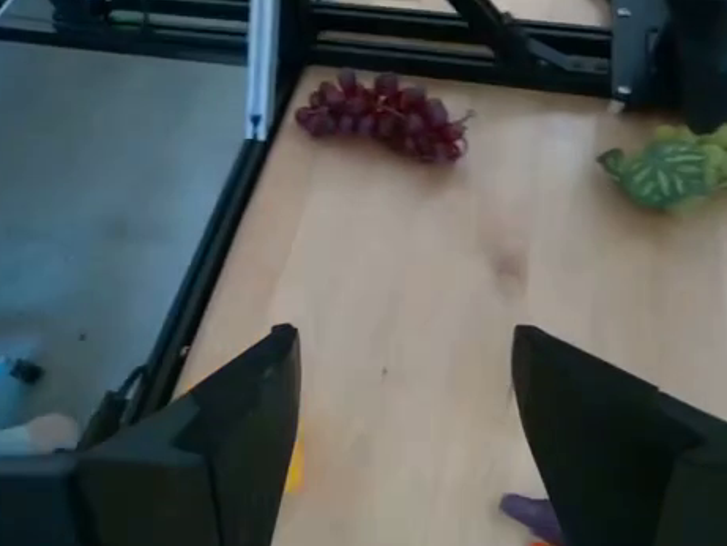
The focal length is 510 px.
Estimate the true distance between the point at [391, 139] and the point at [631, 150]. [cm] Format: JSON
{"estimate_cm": 20.8}
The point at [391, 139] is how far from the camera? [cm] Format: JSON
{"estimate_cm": 45.9}
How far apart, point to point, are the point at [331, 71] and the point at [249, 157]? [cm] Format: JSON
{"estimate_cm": 13.2}
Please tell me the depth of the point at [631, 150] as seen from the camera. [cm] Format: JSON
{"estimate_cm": 44.4}
